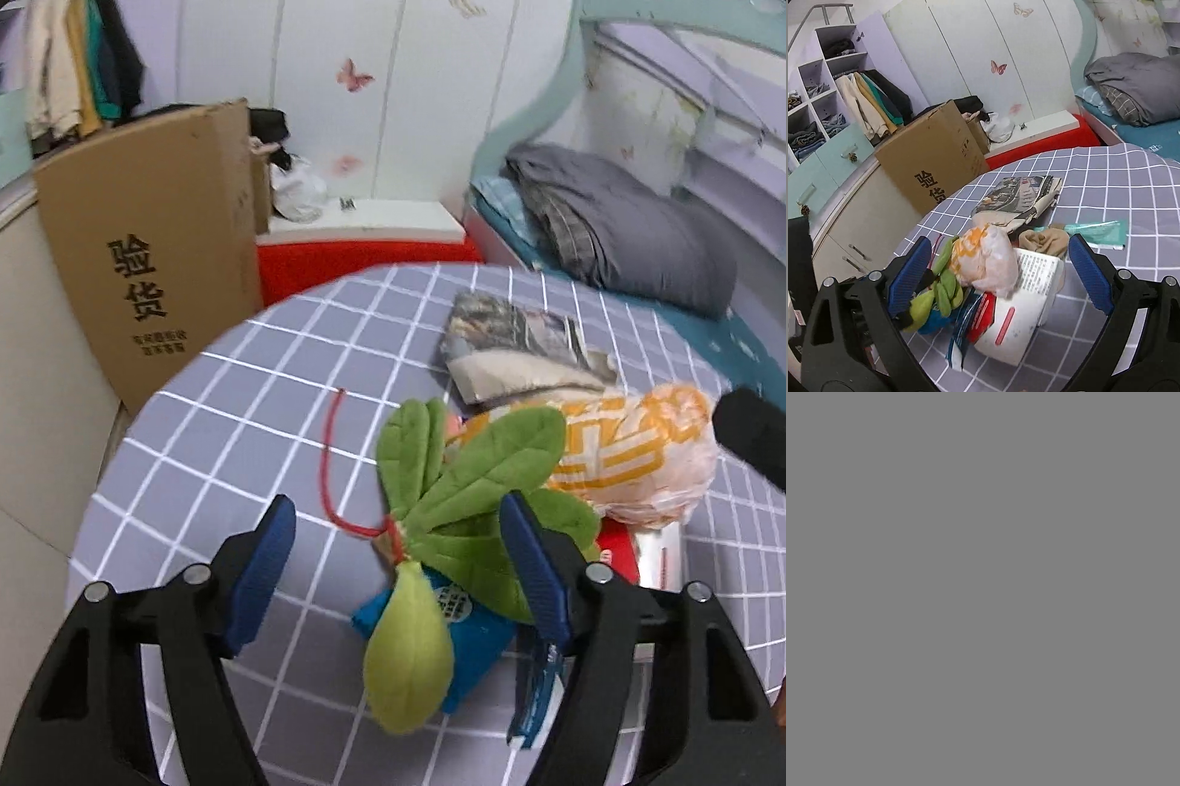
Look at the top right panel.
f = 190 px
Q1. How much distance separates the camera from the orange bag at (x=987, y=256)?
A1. 0.126m

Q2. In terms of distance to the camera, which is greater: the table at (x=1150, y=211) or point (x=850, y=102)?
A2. Point (x=850, y=102)

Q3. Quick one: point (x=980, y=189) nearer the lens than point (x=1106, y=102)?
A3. Yes

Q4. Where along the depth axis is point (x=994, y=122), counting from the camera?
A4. 1.229m

